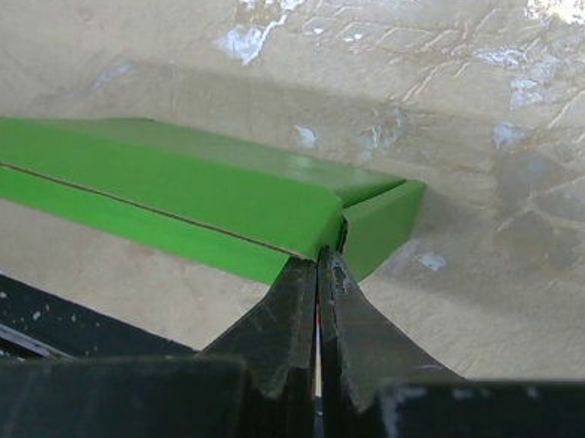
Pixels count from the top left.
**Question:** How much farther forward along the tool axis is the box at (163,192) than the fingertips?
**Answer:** 1.5 centimetres

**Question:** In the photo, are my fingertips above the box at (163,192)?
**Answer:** no

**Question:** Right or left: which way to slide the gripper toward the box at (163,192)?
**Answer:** left

